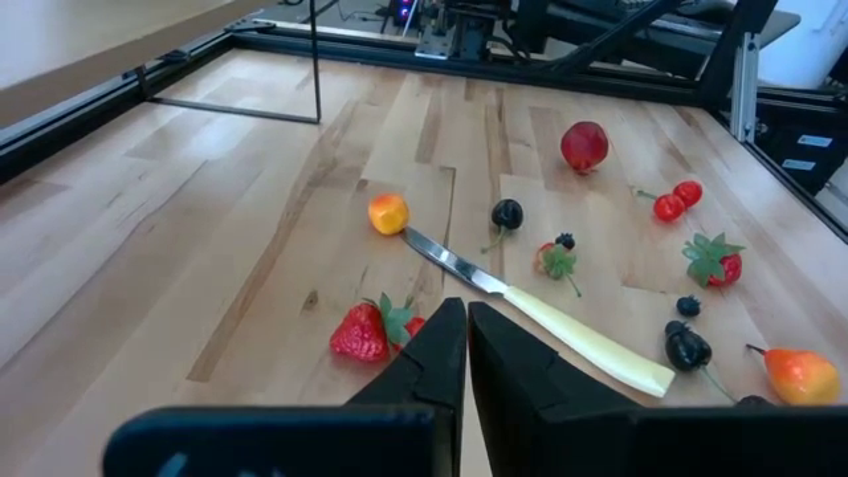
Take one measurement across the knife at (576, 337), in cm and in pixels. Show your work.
True span ≈ 19.0 cm
Edges: (409, 246), (668, 388)
Span in pixels = √((668 - 409)² + (388 - 246)²) = 295 px
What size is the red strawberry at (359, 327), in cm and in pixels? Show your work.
True span ≈ 2.9 cm
Edges: (359, 305), (359, 358)
Span in pixels = 358 - 305 = 53 px
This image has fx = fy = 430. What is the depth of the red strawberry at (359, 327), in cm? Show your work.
Distance = focal length · true span / span in pixels = 430 · 2.9 / 53 = 23.5 cm
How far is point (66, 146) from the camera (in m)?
0.393
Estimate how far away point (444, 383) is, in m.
0.064
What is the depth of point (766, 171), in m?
0.494
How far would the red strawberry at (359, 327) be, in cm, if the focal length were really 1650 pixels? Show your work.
Distance = focal length · true span / span in pixels = 1650 · 2.9 / 53 = 90.3 cm
